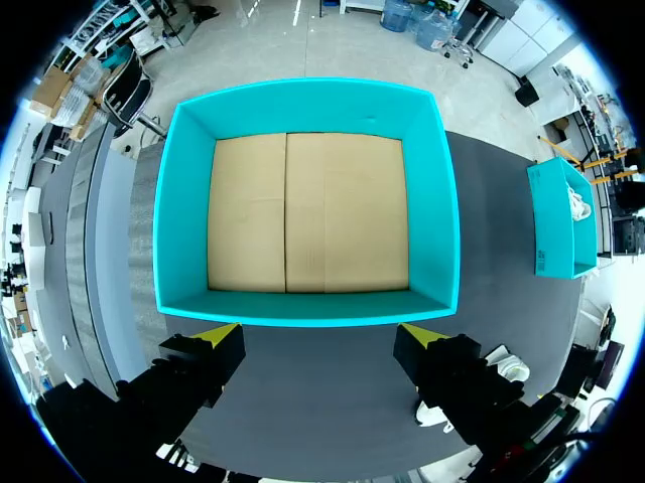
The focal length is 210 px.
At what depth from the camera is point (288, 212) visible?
34.3 cm

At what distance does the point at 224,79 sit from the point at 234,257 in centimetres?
159.7

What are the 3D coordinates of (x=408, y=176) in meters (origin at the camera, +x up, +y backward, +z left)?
(0.121, -0.333, -0.152)

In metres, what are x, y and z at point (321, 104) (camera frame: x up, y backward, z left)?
(0.209, -0.262, -0.002)

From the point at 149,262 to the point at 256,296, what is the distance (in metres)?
0.275

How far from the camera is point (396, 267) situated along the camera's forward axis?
1.127 ft

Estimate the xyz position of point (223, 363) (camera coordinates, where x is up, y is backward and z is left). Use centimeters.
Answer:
(-5.5, -8.2, 4.6)

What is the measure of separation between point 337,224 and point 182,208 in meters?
0.245

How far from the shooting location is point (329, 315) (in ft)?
0.739

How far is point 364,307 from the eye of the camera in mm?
251

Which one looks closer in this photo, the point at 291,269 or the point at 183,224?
the point at 183,224

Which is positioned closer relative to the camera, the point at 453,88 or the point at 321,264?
the point at 321,264

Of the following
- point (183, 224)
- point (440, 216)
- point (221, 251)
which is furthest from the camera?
point (221, 251)

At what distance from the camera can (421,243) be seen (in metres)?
0.298

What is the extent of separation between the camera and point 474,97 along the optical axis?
112.4 centimetres

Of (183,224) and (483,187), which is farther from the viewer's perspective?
(483,187)

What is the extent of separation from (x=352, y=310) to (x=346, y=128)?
11.62 inches

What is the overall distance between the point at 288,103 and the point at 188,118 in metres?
0.160

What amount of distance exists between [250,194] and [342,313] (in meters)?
0.243

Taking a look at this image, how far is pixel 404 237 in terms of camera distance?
34.5 centimetres

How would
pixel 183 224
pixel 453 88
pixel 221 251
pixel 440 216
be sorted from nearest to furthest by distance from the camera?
pixel 440 216 < pixel 183 224 < pixel 221 251 < pixel 453 88

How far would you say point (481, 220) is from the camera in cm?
35.0

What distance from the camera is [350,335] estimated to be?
13.65 inches
